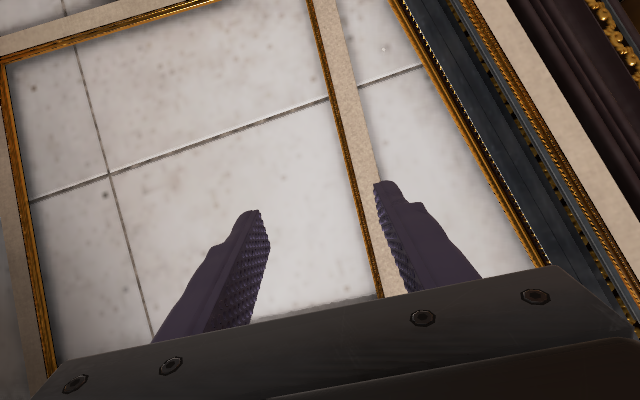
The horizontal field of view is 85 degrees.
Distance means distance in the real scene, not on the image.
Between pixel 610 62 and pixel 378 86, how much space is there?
21.2cm

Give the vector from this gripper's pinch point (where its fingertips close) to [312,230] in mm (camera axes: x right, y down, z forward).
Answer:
(-8, 25, 200)

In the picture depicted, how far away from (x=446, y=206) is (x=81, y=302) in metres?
0.43

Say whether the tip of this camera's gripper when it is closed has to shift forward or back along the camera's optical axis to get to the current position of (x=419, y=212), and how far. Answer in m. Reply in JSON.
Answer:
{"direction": "back", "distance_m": 0.052}

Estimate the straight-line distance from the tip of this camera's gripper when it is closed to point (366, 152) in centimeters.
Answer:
20.0

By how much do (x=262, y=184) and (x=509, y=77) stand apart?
264 mm

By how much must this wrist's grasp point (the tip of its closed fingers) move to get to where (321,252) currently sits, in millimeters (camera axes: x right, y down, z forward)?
(2, 49, 198)

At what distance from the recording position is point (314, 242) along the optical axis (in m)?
0.39

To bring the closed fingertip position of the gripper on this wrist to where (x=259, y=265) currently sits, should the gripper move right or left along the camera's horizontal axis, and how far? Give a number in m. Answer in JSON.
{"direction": "left", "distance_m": 0.028}

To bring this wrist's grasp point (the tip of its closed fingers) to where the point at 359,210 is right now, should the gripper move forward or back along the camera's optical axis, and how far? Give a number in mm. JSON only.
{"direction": "forward", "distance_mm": 184}

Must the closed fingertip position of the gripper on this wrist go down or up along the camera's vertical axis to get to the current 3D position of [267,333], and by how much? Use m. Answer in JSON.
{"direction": "down", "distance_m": 0.019}

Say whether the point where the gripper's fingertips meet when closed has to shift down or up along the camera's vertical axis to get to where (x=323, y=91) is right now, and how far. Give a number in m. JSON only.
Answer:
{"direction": "up", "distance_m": 0.132}

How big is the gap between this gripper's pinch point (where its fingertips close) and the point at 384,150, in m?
0.22

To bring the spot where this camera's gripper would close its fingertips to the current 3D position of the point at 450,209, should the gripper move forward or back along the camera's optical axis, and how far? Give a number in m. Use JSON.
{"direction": "forward", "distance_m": 0.187}

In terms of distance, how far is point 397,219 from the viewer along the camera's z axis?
0.436 ft

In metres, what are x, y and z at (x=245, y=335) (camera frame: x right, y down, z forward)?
(-0.016, 0.028, 0.073)

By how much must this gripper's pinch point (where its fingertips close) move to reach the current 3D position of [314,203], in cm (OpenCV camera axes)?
(-0.6, -0.5, 20.2)

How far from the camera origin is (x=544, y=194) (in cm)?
32.3

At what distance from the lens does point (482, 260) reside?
14.42 inches

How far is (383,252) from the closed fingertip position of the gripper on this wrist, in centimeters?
19.5
